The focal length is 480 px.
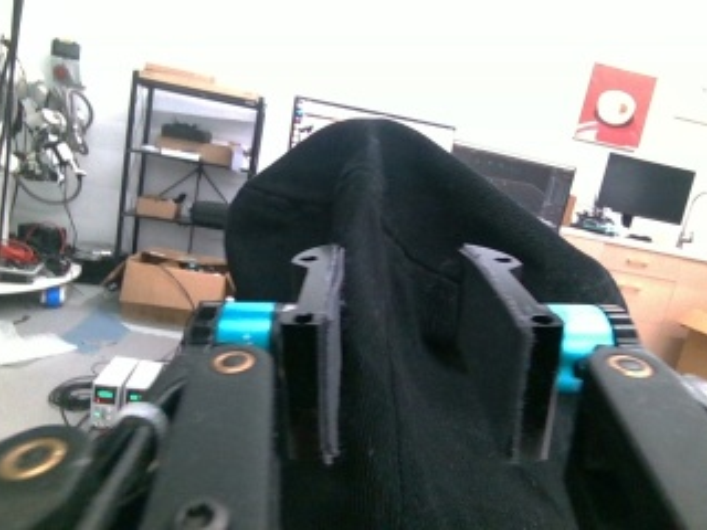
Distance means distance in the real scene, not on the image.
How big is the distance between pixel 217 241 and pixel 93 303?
0.780 meters

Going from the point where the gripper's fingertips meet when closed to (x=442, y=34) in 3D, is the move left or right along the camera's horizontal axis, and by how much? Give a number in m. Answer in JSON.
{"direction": "right", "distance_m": 0.559}

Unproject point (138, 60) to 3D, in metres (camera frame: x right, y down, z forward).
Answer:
(-1.284, -1.219, 2.849)

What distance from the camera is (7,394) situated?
159.5 centimetres

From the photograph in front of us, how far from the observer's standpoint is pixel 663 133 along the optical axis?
3.167 metres

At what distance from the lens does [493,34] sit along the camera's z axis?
3064 mm

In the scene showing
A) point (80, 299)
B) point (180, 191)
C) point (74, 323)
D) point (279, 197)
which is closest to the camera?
point (279, 197)

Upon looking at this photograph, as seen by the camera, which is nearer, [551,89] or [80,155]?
[80,155]

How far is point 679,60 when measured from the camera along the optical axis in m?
3.139

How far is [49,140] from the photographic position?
7.905 ft

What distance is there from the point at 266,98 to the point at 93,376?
1.901m

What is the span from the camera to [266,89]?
2.949 m

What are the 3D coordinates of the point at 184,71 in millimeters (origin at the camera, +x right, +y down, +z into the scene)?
(-986, -1129, 2793)

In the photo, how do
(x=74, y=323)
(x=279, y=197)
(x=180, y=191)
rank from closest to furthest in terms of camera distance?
(x=279, y=197)
(x=74, y=323)
(x=180, y=191)

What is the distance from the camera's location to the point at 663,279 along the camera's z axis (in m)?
2.799

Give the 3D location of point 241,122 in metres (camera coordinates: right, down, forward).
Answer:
(-0.692, -0.884, 2.975)

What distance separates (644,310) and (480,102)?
1.626m

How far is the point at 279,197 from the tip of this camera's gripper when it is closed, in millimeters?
70

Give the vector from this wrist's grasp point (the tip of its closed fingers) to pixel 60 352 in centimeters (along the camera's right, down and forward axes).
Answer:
(-120.1, 34.8, 183.2)

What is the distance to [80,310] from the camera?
241.3 cm

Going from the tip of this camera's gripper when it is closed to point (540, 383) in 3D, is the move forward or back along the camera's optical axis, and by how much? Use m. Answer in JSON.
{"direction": "back", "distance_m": 0.034}

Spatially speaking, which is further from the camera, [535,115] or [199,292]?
[535,115]

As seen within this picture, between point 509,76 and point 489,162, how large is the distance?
4.730 feet

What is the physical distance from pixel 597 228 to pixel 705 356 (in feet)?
2.920

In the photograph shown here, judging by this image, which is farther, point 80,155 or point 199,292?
point 80,155

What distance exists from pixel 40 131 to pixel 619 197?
11.013 ft

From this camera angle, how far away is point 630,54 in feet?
10.266
